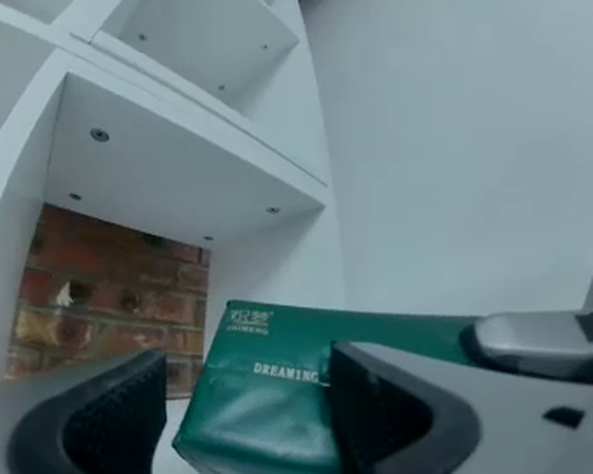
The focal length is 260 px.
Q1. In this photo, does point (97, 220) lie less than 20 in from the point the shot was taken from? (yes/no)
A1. yes

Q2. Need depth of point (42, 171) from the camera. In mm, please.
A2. 156 mm

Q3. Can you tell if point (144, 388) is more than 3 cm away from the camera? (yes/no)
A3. yes

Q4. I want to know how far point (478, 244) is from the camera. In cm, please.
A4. 49.7 cm

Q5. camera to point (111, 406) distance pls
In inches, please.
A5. 1.9 in

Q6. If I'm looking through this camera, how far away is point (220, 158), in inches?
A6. 8.0 in

